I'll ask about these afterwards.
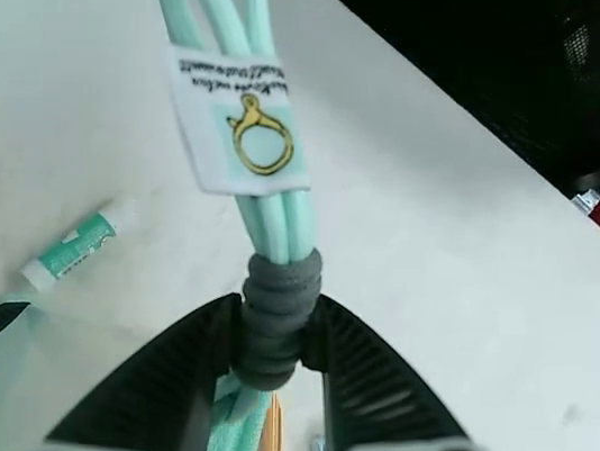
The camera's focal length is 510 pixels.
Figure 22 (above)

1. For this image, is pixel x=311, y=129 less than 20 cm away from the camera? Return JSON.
{"answer": false}
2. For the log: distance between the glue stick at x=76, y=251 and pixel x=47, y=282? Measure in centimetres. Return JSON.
{"answer_cm": 2.6}
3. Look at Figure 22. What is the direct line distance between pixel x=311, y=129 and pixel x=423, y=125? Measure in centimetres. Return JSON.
{"answer_cm": 10.6}
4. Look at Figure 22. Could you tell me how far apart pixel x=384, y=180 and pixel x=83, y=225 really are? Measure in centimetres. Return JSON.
{"answer_cm": 23.9}
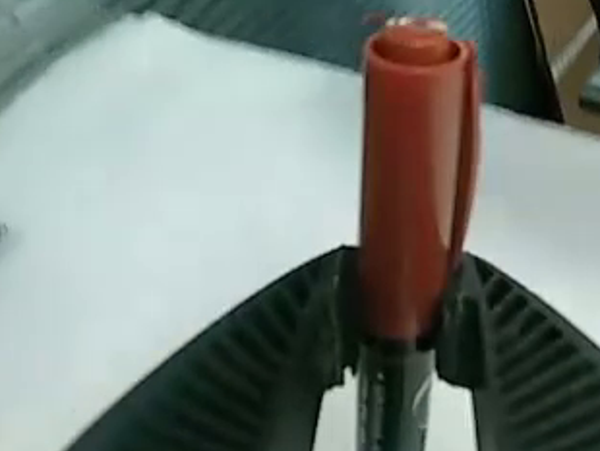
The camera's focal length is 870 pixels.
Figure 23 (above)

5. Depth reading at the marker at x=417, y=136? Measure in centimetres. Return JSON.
{"answer_cm": 11.2}
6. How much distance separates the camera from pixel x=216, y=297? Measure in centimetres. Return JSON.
{"answer_cm": 54.4}
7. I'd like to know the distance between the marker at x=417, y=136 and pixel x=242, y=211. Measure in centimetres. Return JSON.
{"answer_cm": 47.7}
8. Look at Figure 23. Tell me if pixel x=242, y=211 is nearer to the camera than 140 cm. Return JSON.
{"answer": true}
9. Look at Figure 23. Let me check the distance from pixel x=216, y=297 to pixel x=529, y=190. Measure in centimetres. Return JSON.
{"answer_cm": 20.1}
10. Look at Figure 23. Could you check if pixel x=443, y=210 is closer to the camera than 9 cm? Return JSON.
{"answer": false}
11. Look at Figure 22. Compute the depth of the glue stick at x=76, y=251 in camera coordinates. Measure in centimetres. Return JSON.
{"answer_cm": 33.2}
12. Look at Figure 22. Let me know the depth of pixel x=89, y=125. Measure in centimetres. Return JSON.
{"answer_cm": 37.0}
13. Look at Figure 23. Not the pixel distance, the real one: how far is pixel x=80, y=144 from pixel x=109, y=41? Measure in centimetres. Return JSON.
{"answer_cm": 13.4}
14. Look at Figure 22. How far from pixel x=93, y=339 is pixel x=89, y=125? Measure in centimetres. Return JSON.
{"answer_cm": 15.5}
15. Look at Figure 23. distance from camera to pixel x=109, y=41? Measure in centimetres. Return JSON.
{"answer_cm": 77.6}
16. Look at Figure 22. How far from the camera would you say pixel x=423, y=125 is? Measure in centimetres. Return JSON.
{"answer_cm": 45.8}
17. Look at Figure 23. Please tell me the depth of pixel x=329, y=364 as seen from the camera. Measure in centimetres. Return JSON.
{"answer_cm": 12.2}
